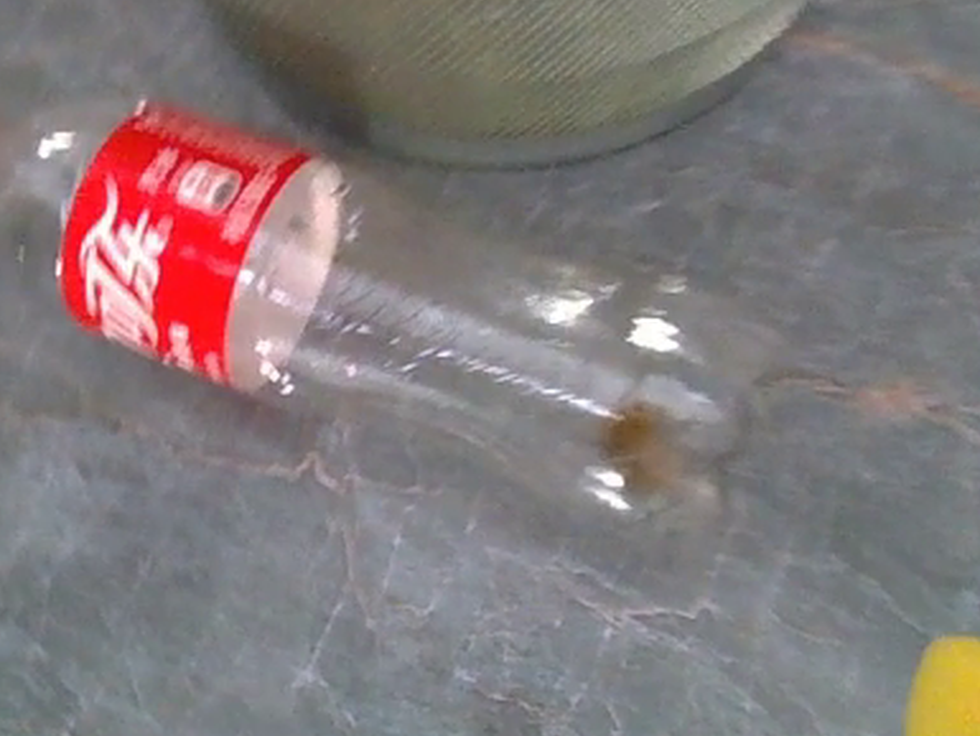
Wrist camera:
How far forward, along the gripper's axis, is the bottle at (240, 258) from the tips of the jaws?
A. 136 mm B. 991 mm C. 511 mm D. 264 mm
A. 136 mm
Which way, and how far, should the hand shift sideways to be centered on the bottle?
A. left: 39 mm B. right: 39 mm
A. left: 39 mm
